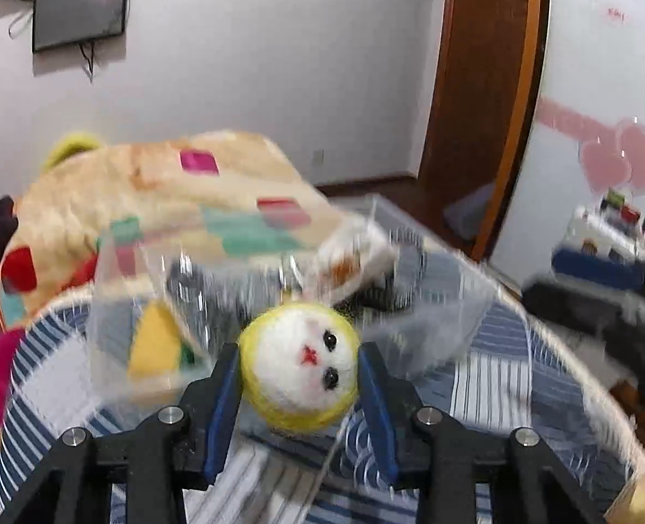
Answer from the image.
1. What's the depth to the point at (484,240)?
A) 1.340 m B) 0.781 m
A
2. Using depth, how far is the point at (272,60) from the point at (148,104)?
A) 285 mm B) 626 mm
B
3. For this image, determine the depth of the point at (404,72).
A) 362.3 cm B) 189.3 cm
B
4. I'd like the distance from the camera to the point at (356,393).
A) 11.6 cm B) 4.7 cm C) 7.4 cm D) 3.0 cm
A
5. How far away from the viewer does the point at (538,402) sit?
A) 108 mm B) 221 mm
B
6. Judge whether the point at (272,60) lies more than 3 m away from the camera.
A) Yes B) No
B
